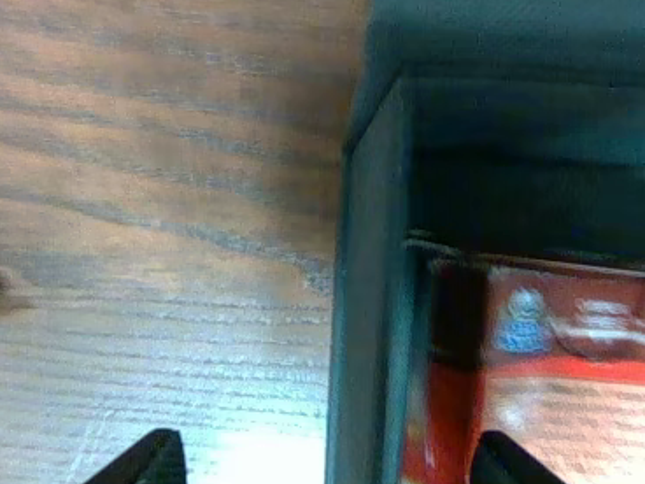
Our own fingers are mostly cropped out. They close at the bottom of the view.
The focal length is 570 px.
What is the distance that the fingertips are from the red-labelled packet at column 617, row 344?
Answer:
0.067m
